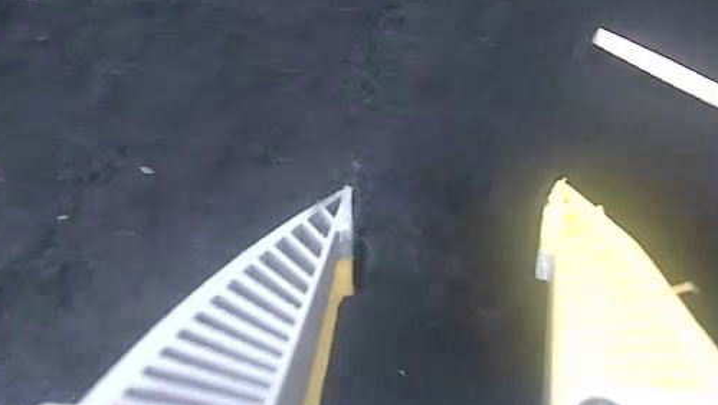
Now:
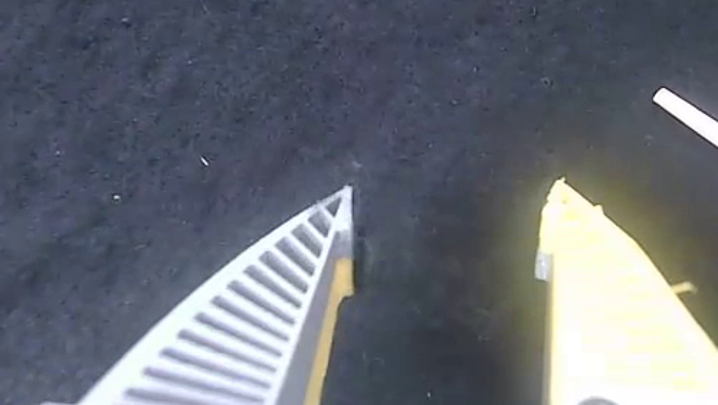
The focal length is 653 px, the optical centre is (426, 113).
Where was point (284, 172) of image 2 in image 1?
[223, 169]
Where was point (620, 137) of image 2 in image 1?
[565, 86]
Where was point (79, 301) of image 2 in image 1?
[35, 326]
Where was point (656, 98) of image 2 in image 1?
[596, 40]
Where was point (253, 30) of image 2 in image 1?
[174, 30]
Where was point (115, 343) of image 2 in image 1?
[76, 363]
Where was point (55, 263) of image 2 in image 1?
[6, 291]
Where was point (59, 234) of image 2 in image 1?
[6, 262]
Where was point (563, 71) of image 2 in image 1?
[498, 26]
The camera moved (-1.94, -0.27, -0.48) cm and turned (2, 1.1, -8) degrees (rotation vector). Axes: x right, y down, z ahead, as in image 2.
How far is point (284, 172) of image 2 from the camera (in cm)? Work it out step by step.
Match in image 1: (223, 169)
Lens distortion: small
With the camera's turn undone = (223, 169) rotated by (-2, -1.1, 8) degrees = (201, 162)
Parallax in x = 201 - 284 = -83 px
Pixels from centre = 201 - 426 = -225 px
Depth = (focal length × move right - pixels from centre × move ahead) / parallax = (653 × (-1.94) - (-225) × (-0.48)) / (-83) = (-1266.82 - 108) / (-83) = -1374.82 / (-83) = 16.6 cm
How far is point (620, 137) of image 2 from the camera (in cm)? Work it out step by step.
Match in image 1: (565, 86)
Lens distortion: small
With the camera's turn undone = (565, 86) rotated by (-2, -1.1, 8) degrees = (553, 127)
Parallax in x = 553 - 620 = -67 px
Pixels from centre = 553 - 426 = 127 px
Depth = (focal length × move right - pixels from centre × move ahead) / parallax = (653 × (-1.94) - 127 × (-0.48)) / (-67) = (-1266.82 - (-60.96)) / (-67) = -1205.86 / (-67) = 18.0 cm
